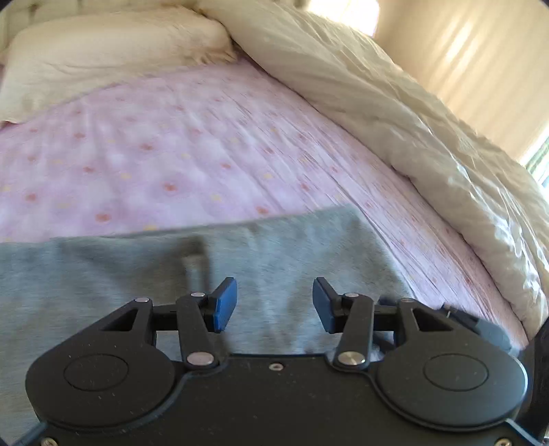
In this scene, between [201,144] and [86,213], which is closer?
[86,213]

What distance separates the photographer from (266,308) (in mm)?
222

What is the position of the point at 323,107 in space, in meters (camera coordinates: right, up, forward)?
(0.102, 0.259, 0.524)

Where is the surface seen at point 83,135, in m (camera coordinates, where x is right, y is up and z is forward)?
(-0.285, 0.130, 0.279)

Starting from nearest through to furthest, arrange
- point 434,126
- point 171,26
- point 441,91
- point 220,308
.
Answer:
point 220,308 → point 171,26 → point 434,126 → point 441,91

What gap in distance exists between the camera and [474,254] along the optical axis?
41.6 cm

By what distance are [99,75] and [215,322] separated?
0.543 meters

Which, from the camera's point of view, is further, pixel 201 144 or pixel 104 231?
pixel 201 144

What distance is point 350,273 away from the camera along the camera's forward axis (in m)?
0.281

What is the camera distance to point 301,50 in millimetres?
518

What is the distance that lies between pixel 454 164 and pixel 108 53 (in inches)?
30.66

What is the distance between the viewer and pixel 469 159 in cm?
53.0

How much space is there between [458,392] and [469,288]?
0.438 m

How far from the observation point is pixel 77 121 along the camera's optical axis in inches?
11.42

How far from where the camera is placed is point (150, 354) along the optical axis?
0.056 metres

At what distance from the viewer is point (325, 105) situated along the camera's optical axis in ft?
1.713

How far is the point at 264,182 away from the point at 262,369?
29.1cm

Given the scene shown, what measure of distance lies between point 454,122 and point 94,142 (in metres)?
1.031

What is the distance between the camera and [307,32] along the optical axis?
0.628 metres

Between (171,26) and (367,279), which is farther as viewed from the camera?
(171,26)

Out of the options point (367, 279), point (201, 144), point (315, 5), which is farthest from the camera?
point (315, 5)

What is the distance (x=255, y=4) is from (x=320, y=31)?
0.236 meters

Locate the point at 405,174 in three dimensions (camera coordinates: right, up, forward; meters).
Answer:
(0.262, 0.100, 0.473)
